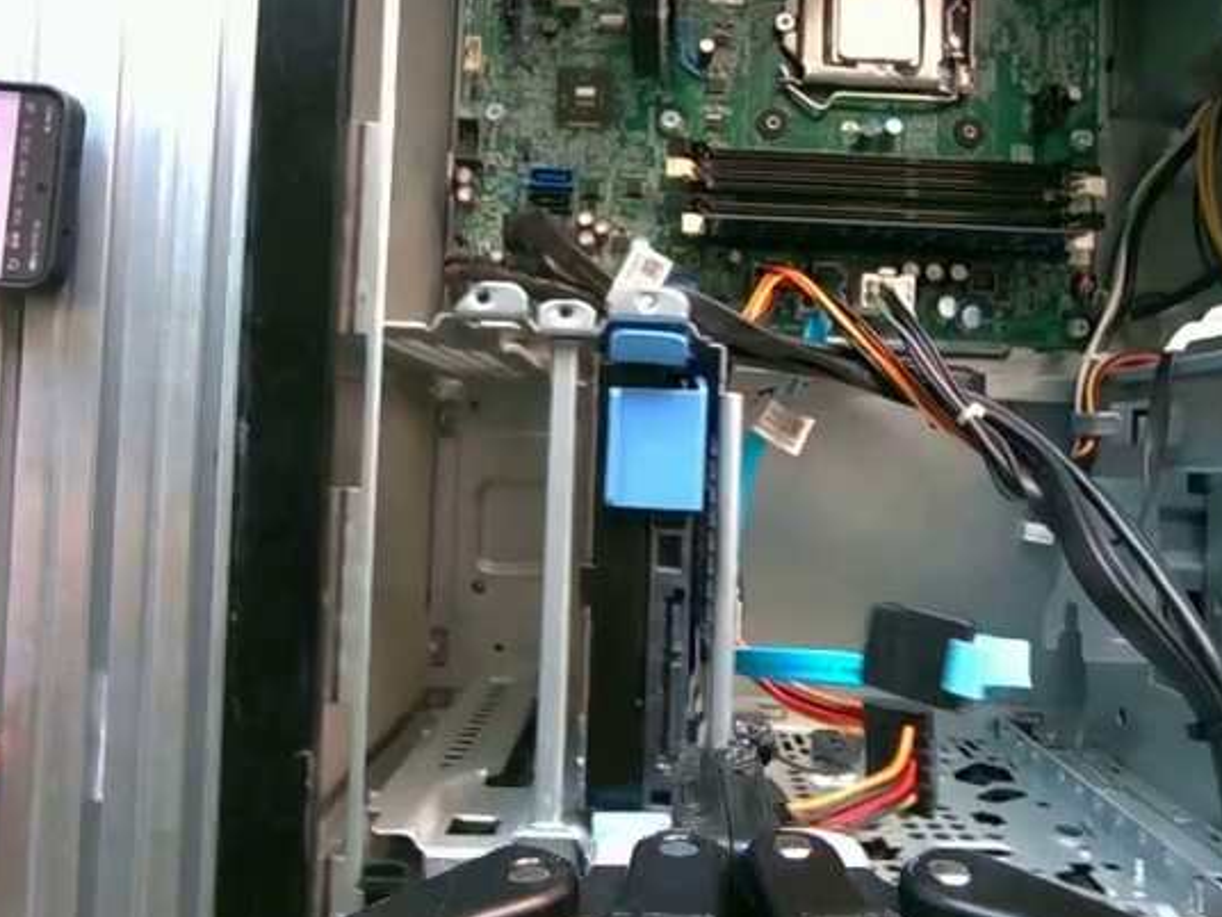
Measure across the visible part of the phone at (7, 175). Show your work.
Physical span ≈ 7.8 cm
Opposite edges: (7, 83), (7, 286)
Span in pixels = 286 − 83 = 203 px
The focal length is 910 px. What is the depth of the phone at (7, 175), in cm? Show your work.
Distance = focal length × physical span / span in pixels = 910 × 7.8 / 203 = 35.0 cm
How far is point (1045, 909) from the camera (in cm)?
10.1
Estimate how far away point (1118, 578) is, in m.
0.236
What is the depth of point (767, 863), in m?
0.112
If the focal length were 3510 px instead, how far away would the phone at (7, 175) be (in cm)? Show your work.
Distance = focal length × physical span / span in pixels = 3510 × 7.8 / 203 = 134.9 cm
